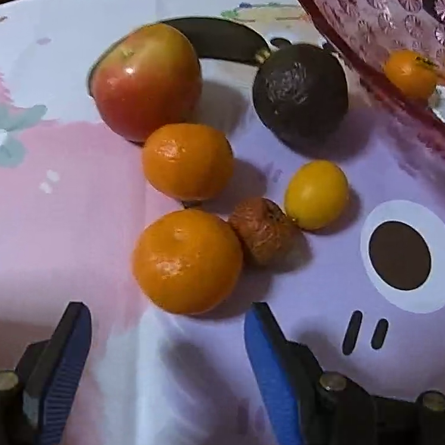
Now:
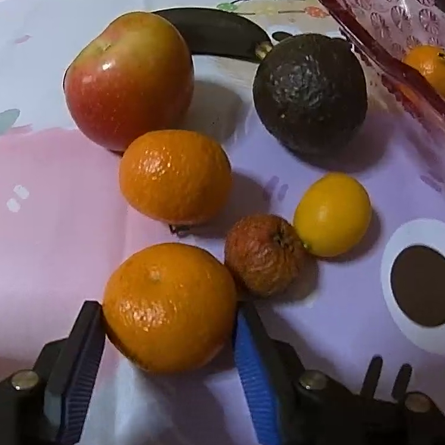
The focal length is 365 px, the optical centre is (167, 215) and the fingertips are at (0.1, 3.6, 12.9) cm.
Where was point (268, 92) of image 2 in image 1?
[264, 92]
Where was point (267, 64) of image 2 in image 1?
[264, 69]
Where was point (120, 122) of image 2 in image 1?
[140, 117]
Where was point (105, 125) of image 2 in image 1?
[128, 119]
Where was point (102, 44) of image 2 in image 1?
[125, 50]
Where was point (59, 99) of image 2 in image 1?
[84, 96]
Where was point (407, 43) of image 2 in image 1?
[392, 46]
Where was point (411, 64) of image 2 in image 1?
[389, 70]
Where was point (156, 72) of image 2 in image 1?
[172, 75]
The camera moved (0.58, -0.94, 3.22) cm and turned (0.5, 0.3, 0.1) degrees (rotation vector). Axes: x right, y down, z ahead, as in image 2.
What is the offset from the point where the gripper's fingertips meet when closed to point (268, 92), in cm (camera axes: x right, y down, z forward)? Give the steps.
Match in image 1: (264, 92)
Lens distortion: too large to triangulate
Depth by eye ≈ 14.8 cm
Right of the camera ≈ 4.4 cm
Down from the camera ≈ -5.3 cm
From the fingertips = (right, down, depth) − fingertips = (4.4, -5.3, 14.8) − (0.1, 3.6, 12.9) = (4.3, -8.9, 1.9) cm
Would closing now pinch that exact spot? no
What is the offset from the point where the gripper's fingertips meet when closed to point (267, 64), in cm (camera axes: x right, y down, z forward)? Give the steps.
Match in image 1: (264, 69)
Lens distortion: too large to triangulate
Depth by eye ≈ 15.1 cm
Right of the camera ≈ 4.5 cm
Down from the camera ≈ -6.8 cm
From the fingertips = (right, down, depth) − fingertips = (4.5, -6.8, 15.1) − (0.1, 3.6, 12.9) = (4.4, -10.4, 2.2) cm
Would closing now pinch that exact spot? no
